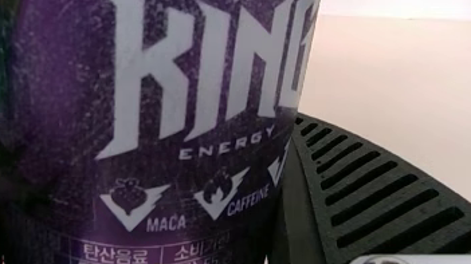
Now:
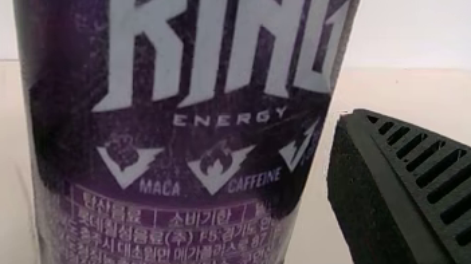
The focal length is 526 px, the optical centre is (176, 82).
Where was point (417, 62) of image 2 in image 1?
[422, 15]
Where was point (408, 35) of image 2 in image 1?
out of view
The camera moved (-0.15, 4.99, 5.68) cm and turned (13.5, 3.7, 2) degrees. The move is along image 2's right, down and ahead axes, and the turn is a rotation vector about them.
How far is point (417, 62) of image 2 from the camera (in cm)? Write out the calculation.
Match in image 1: (422, 15)
Lens distortion: small
With the camera's turn undone = (422, 15) rotated by (-13.5, -3.7, -2) degrees = (381, 132)
Disparity in y = 132 - 62 = 70 px
Pixels from centre = 132 - 82 = 50 px
Depth = (focal length × move down - pixels from centre × move ahead) / disparity = (526 × 4.99 - 50 × 5.68) / 70 = (2624.74 - 284) / 70 = 2340.74 / 70 = 33.4 cm
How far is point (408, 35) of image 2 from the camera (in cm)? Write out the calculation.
Match in image 1: out of view, so can't triangulate
Depth ≈ 32.6 cm
